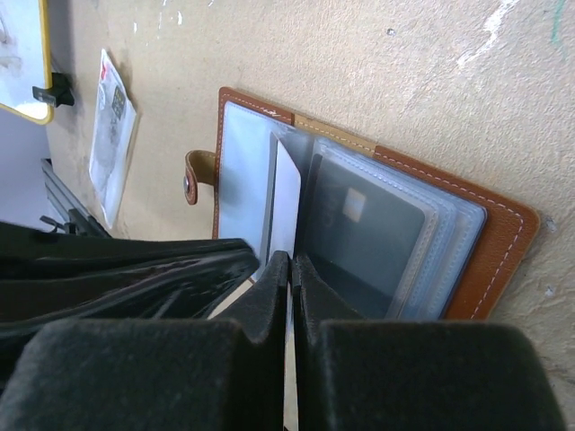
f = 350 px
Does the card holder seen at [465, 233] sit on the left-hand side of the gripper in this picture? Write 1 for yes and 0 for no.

0

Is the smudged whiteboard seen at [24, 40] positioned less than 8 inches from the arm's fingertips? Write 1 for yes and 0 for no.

0

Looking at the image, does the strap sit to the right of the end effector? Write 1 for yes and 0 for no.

0

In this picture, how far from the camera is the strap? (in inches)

8.0 inches, roughly.

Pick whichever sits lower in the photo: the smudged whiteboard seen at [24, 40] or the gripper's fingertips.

In the photo, the gripper's fingertips appear lower than the smudged whiteboard seen at [24, 40].

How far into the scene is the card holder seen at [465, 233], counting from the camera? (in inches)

4.3 inches or so.

